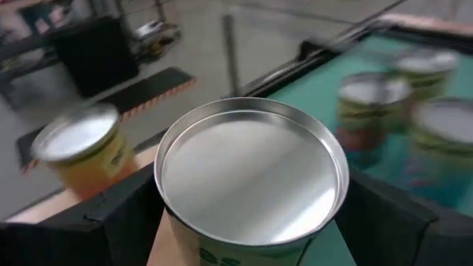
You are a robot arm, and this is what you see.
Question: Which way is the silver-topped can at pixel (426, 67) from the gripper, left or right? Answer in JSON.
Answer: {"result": "right"}

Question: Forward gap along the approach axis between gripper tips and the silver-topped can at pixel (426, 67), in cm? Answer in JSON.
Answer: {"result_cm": 20.5}

